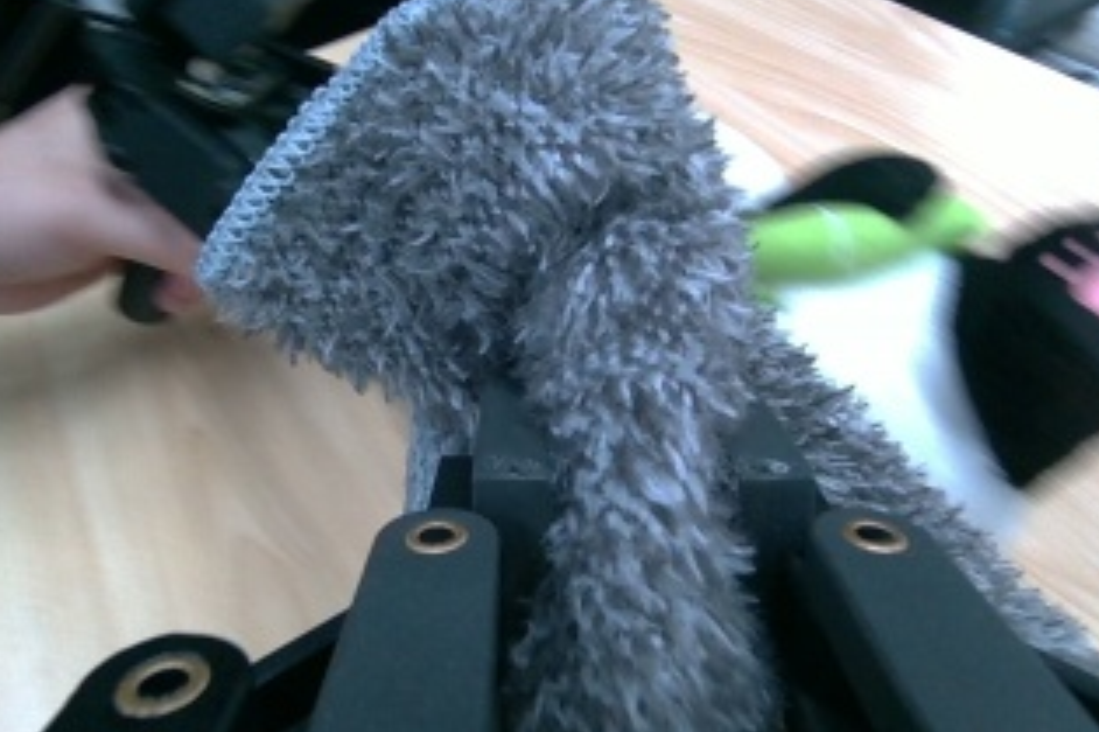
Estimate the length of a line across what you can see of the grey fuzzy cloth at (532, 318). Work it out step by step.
True size ≈ 8.6 cm
Edges: (357, 56), (772, 676)
Size in the image = √((772 − 357)² + (676 − 56)²) = 746 px
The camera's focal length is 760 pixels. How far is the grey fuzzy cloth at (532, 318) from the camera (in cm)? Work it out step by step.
Depth = focal length × true size ÷ size in the image = 760 × 8.6 ÷ 746 = 8.8 cm
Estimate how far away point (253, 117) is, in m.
0.237
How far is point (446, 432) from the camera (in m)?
0.103
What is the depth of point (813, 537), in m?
0.073
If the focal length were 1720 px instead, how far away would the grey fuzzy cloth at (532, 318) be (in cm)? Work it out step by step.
Depth = focal length × true size ÷ size in the image = 1720 × 8.6 ÷ 746 = 19.8 cm
